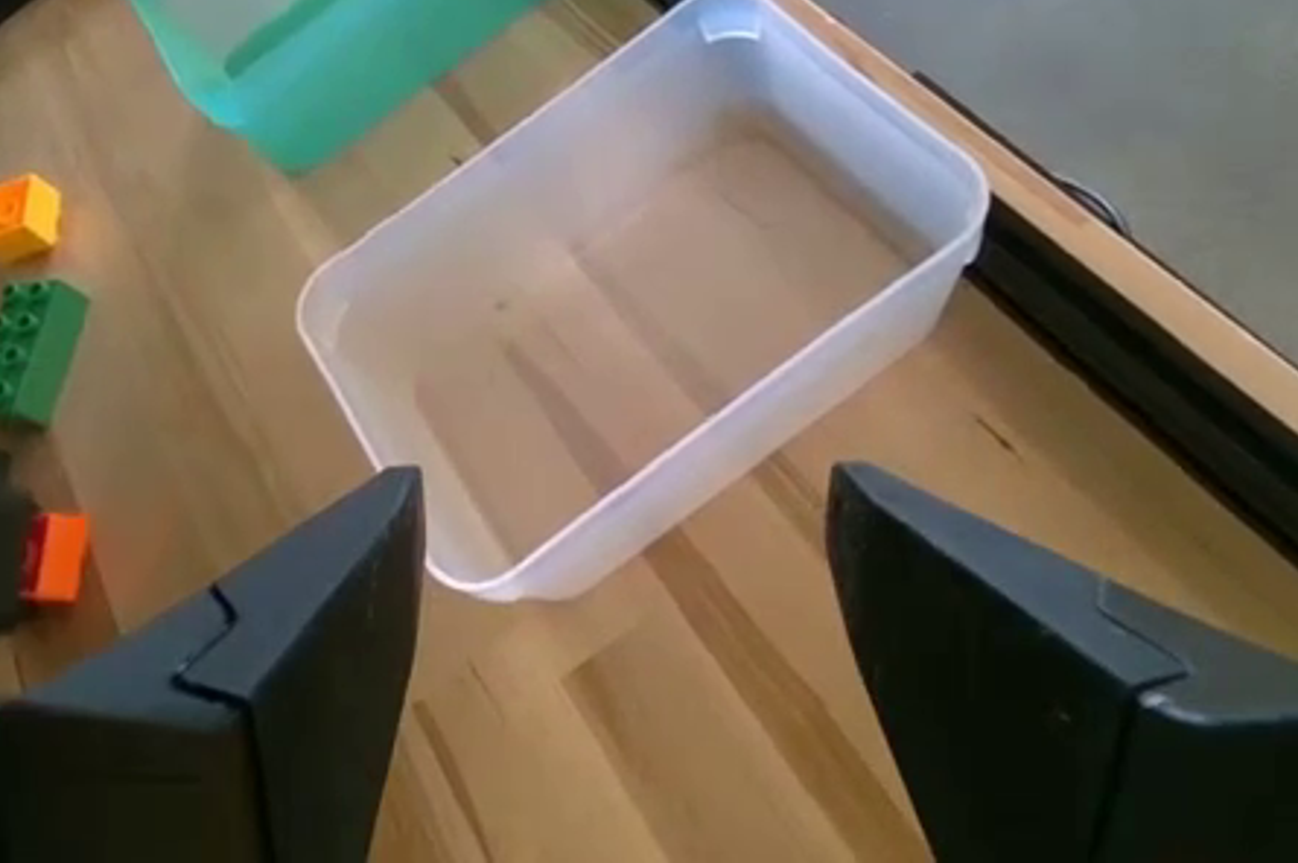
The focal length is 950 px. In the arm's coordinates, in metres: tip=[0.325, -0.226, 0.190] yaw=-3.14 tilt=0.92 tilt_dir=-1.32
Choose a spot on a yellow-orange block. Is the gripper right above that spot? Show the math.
Yellow-orange block: at (18, 205)
Spot straight below the gripper: (795, 731)
Error right in the image ≈ -0.328 m
Error up in the image ≈ 0.241 m
Image right, in the arm's axes = (cos(yaw), sin(yaw)) = (cos(-3.14), sin(-3.14)) = (-1.000, -0.002)
Image up, in the arm's axes = (-sin(yaw), cos(yaw)) = (0.002, -1.000)
Move = error right × image right + error up × image up = -0.328 × (-1.000, -0.002) + 0.241 × (0.002, -1.000) = (0.328, -0.240) m
Goal = tip + move = (0.325, -0.226) + (0.328, -0.240) = (0.653, -0.466) m
Distance to move = √(0.328² + (-0.240)²) = 0.406 m
Lined up (within 0.02 m)? 0.406 ≥ 0.02, so no
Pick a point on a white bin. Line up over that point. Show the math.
White bin: at (590, 327)
Spot straight below the gripper: (795, 731)
Error right in the image ≈ -0.055 m
Error up in the image ≈ 0.139 m
Image right, in the arm's axes = (cos(yaw), sin(yaw)) = (cos(-3.14), sin(-3.14)) = (-1.000, -0.002)
Image up, in the arm's axes = (-sin(yaw), cos(yaw)) = (0.002, -1.000)
Move = error right × image right + error up × image up = -0.055 × (-1.000, -0.002) + 0.139 × (0.002, -1.000) = (0.055, -0.139) m
Goal = tip + move = (0.325, -0.226) + (0.055, -0.139) = (0.380, -0.365) m
Distance to move = √(0.055² + (-0.139)²) = 0.149 m
Lined up before moving (within 0.02 m)? 0.149 ≥ 0.02, so no
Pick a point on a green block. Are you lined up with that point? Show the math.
Green block: at (18, 371)
Spot straight below the gripper: (795, 731)
Error right in the image ≈ -0.305 m
Error up in the image ≈ 0.151 m
Image right, in the arm's axes = (cos(yaw), sin(yaw)) = (cos(-3.14), sin(-3.14)) = (-1.000, -0.002)
Image up, in the arm's axes = (-sin(yaw), cos(yaw)) = (0.002, -1.000)
Move = error right × image right + error up × image up = -0.305 × (-1.000, -0.002) + 0.151 × (0.002, -1.000) = (0.305, -0.150) m
Goal = tip + move = (0.325, -0.226) + (0.305, -0.150) = (0.630, -0.376) m
Distance to move = √(0.305² + (-0.150)²) = 0.340 m
Lined up (within 0.02 m)? 0.340 ≥ 0.02, so no
